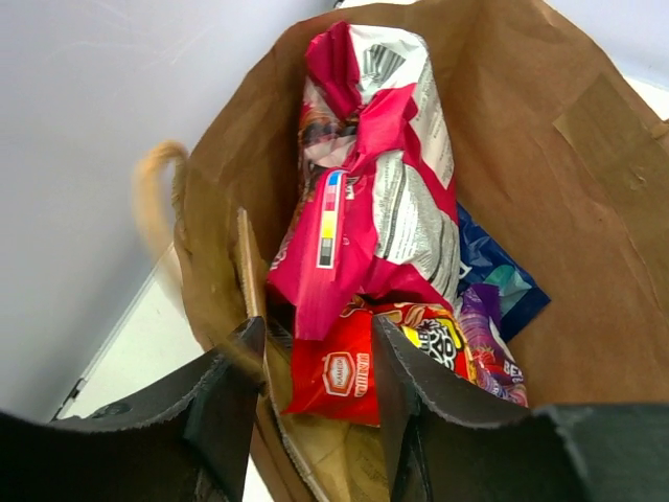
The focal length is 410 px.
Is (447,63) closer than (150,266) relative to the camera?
Yes

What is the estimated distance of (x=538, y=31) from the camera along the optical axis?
0.712 ft

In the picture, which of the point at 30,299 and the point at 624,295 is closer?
the point at 624,295

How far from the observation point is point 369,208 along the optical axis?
0.195 m

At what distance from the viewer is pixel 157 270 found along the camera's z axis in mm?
428

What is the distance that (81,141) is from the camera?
1.051ft

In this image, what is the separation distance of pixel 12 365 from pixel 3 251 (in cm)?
11.5

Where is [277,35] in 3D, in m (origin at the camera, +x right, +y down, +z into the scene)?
(-0.083, -0.285, 0.526)

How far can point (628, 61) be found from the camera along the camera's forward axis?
54.0cm

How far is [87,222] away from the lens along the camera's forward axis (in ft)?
1.181

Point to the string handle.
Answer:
(142,204)

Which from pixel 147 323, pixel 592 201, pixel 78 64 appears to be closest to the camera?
pixel 592 201

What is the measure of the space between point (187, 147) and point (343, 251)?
339 millimetres

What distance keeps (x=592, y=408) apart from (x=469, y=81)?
0.279 metres

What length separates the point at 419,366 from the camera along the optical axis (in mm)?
96

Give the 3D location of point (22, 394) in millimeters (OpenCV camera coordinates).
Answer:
(-288, 127, 364)

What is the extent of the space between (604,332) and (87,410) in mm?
432

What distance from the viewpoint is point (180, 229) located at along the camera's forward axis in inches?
6.68
